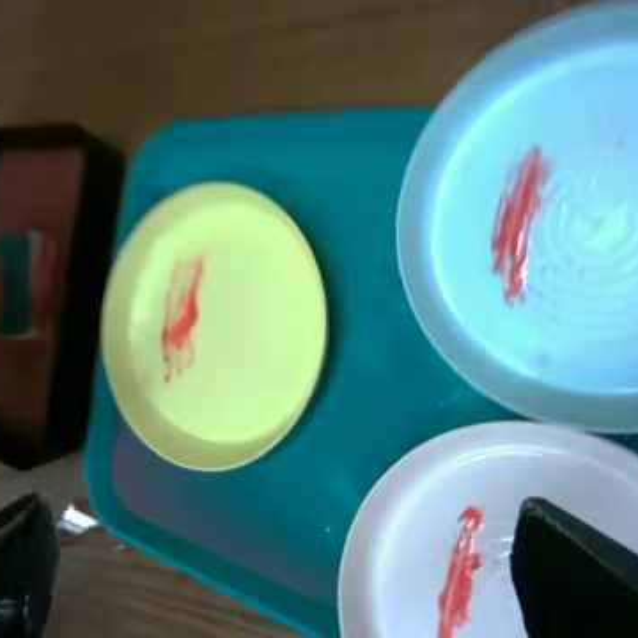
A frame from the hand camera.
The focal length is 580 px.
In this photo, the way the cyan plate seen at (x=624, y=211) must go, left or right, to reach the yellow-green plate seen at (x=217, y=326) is left.
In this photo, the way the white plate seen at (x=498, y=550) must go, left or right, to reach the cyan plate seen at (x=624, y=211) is right.
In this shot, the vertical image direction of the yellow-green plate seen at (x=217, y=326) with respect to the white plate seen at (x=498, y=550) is up.
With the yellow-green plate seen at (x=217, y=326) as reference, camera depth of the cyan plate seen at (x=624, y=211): closer.
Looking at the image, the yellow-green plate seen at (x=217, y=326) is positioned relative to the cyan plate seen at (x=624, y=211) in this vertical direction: down.
